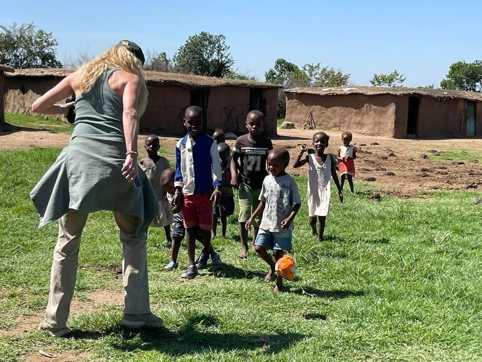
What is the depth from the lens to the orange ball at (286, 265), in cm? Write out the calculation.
Edge pixels: (287, 254), (287, 279)
Physical size across the view ≈ 19.6 cm
Size in the image = 279 − 254 = 25 px
Focal length ≈ 580 px
Distance from the camera = focal length × physical size / size in the image = 580 × 19.6 / 25 = 454.7 cm
